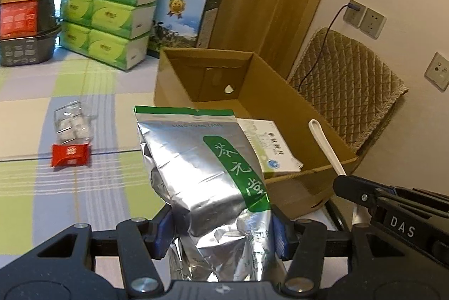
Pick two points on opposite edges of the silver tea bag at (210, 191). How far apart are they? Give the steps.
Physical size ≈ 5.2 cm
Opposite edges: (168, 202), (263, 179)
Apparent size = √((263 − 168)² + (202 − 179)²) = 98 px
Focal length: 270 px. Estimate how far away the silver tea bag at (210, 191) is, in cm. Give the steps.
Depth = focal length × physical size ÷ apparent size = 270 × 5.2 ÷ 98 = 14.3 cm
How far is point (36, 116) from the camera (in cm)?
42.1
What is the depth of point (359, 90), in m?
0.769
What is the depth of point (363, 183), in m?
0.184
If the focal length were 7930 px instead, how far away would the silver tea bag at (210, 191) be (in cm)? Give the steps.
Depth = focal length × physical size ÷ apparent size = 7930 × 5.2 ÷ 98 = 420.8 cm
